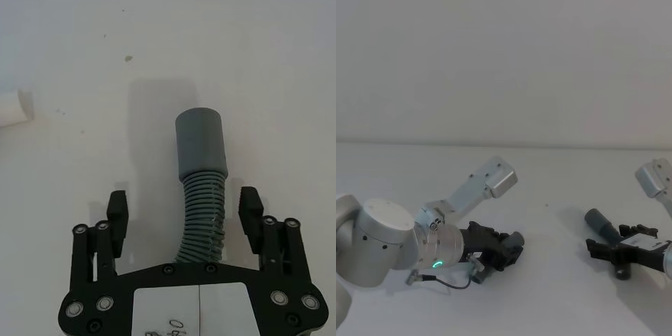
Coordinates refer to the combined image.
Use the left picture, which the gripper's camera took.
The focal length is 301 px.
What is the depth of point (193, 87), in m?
0.225
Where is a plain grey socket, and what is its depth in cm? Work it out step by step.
Pixel: (198, 137)
Opposite edges: (177, 145), (223, 142)
Apparent size = √((223 - 177)² + (145 - 142)²) = 46 px
Physical size ≈ 2.7 cm
Distance = focal length · physical size / apparent size = 301 · 2.7 / 46 = 17.7 cm
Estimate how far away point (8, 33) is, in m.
0.242
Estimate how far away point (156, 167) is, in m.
0.206
